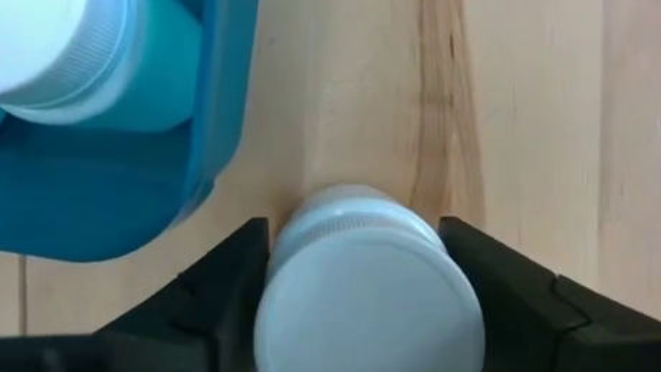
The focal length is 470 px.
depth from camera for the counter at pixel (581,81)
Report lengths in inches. From the lens, the counter at pixel (581,81) is about 5.5 in away.
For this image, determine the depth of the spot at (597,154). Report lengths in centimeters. The spot at (597,154) appears at a camera distance of 14.2 cm.
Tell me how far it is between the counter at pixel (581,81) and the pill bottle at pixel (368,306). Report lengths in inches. The counter at pixel (581,81) and the pill bottle at pixel (368,306) sit about 4.3 in from each other.
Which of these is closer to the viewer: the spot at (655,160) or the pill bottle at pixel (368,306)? Between the spot at (655,160) and the pill bottle at pixel (368,306), the lens is nearest to the pill bottle at pixel (368,306).
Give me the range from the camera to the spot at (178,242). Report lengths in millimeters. The spot at (178,242) has a depth from the camera of 142 mm.
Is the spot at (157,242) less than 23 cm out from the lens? Yep.
